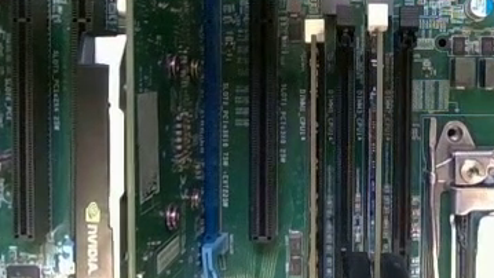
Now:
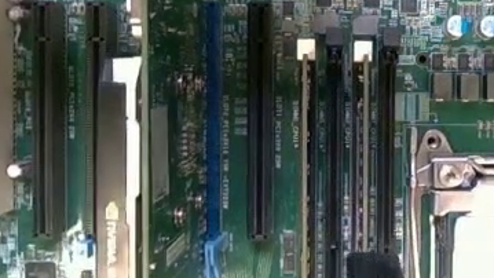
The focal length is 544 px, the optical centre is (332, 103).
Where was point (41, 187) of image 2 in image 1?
[22, 184]
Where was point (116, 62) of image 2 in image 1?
[98, 42]
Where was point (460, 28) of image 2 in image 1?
[484, 8]
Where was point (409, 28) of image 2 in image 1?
[427, 8]
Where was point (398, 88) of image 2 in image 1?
[415, 75]
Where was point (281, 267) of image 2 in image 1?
[286, 272]
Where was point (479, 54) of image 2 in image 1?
out of view
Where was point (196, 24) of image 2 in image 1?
[191, 1]
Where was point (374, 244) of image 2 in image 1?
[389, 246]
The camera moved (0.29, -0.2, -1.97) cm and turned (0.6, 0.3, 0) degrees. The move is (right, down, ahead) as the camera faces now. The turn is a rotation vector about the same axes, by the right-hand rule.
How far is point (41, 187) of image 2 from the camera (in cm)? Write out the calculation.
Same point in image 1: (22, 184)
Lens distortion: small
Without the rotation = (22, 184) rotated by (-0.6, -0.3, 0) degrees = (18, 190)
Shift in x = 18 - 41 = -23 px
Pixels from centre = 18 - 332 = -314 px
Depth = (focal length * move right - pixels from centre * move ahead) / shift = (544 * 0.29 - (-314) * (-1.97)) / (-23) = (157.76 - 618.58) / (-23) = -460.82 / (-23) = 20.0 cm
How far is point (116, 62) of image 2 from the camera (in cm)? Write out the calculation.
Same point in image 1: (98, 42)
Lens distortion: small
Without the rotation = (98, 42) rotated by (-0.6, -0.3, 0) degrees = (95, 48)
Shift in x = 95 - 116 = -21 px
Pixels from centre = 95 - 332 = -237 px
Depth = (focal length * move right - pixels from centre * move ahead) / shift = (544 * 0.29 - (-237) * (-1.97)) / (-21) = (157.76 - 466.89) / (-21) = -309.13 / (-21) = 14.7 cm
